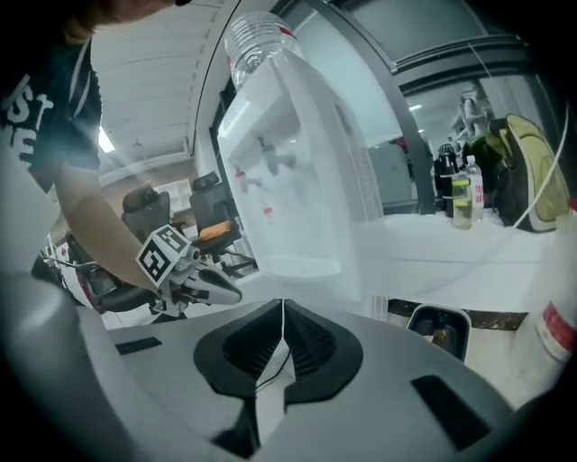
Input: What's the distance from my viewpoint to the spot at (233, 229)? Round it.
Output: roughly 127 centimetres
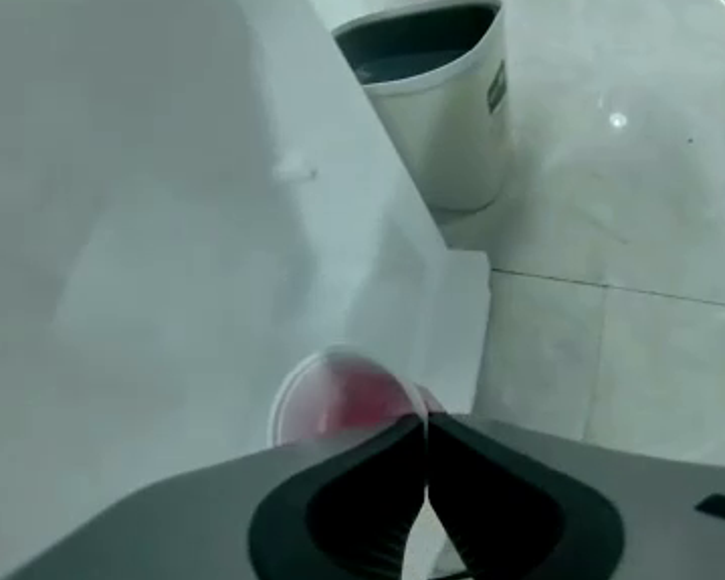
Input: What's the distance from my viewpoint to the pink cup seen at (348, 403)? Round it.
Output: roughly 13 centimetres
